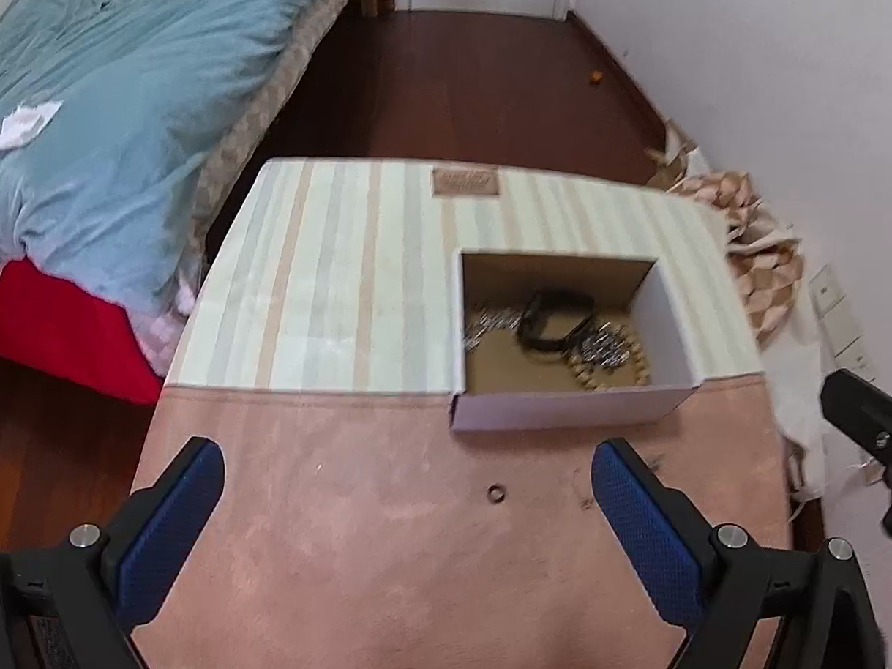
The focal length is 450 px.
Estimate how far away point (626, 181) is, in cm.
119.5
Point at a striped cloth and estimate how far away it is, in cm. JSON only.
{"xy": [330, 283], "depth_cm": 41.5}
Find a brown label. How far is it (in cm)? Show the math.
Position in the image: (465, 181)
Edge pixels: (432, 181), (498, 181)
Span in the image = 498 - 432 = 66 px
Actual span ~ 7.6 cm
Distance from the camera = focal length * actual span / span in the image = 450 * 7.6 / 66 = 51.8 cm
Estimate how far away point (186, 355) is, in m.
0.372
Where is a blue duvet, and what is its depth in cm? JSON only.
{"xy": [155, 42], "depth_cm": 51.2}
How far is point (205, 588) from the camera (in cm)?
25.9
